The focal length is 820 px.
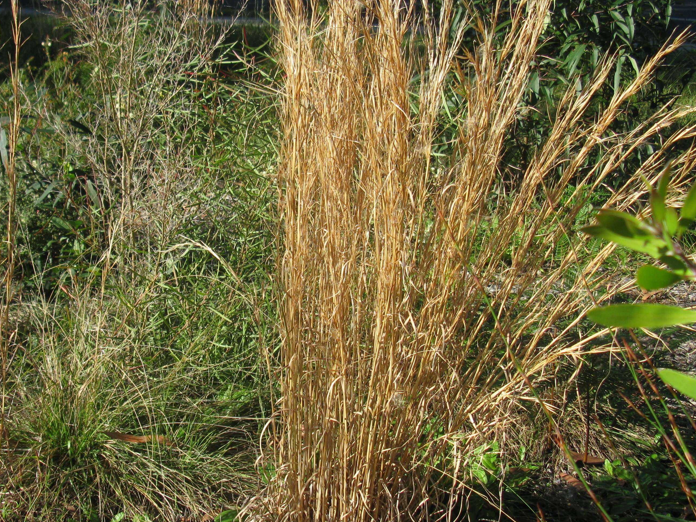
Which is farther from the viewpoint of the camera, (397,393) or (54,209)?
(54,209)

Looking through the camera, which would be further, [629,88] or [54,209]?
[54,209]

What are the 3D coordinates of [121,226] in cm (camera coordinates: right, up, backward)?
(-78, 12, -274)

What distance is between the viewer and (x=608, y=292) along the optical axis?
200cm

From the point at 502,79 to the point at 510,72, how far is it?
0.02 meters

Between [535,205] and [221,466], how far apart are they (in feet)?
4.81

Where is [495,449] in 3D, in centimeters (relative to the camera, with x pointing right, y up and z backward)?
(46, -60, -265)

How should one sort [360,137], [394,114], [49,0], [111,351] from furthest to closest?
[49,0] → [111,351] → [360,137] → [394,114]

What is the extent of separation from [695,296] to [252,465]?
2.02 metres

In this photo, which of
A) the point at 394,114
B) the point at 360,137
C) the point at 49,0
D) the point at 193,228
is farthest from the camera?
the point at 49,0

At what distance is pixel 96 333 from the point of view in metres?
2.49

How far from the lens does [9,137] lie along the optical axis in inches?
67.0

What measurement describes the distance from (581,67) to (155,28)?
179cm

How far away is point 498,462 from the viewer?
2602 millimetres

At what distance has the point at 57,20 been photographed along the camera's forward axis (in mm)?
5430

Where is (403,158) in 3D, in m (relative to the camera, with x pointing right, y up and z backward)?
(0.11, 0.20, -1.60)

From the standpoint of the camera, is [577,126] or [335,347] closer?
[335,347]

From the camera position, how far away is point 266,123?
3.27 meters

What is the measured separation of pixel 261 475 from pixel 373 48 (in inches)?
47.0

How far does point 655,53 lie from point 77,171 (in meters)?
2.51

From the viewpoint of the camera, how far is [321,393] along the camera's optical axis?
1873mm

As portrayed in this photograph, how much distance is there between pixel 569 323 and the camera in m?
2.54

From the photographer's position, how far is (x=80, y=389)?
229cm
